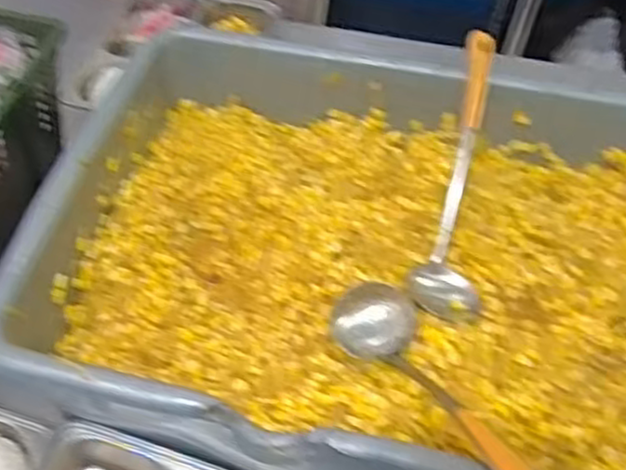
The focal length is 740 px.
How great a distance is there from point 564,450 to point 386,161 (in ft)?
1.13

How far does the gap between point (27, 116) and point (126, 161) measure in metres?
0.15

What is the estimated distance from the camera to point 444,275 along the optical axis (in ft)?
2.38

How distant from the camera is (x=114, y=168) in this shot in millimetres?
700

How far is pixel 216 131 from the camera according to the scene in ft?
2.69

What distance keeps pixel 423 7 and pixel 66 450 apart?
1813 millimetres

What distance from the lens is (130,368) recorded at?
604 millimetres

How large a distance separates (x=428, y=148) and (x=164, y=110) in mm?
296

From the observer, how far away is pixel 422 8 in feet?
7.01

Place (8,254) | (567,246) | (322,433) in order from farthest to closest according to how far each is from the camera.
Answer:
1. (567,246)
2. (8,254)
3. (322,433)

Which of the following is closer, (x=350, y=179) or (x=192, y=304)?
(x=192, y=304)

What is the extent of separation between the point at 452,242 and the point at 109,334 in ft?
1.13

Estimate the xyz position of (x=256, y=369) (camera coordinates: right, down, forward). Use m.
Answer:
(-0.048, 0.110, 0.602)

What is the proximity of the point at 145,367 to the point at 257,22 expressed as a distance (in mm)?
621

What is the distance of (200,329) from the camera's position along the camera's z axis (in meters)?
0.63

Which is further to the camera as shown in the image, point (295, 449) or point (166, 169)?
point (166, 169)

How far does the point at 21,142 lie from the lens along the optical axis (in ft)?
2.58

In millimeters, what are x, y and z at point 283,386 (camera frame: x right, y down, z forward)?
(-25, 120, 581)

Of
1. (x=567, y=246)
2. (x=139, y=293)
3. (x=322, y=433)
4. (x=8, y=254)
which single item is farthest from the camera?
(x=567, y=246)

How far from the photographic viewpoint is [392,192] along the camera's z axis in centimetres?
75.6

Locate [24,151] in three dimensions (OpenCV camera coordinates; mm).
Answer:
(-320, -93, 792)

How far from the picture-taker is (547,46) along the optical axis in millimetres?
2230

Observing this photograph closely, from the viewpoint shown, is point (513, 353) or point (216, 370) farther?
point (513, 353)
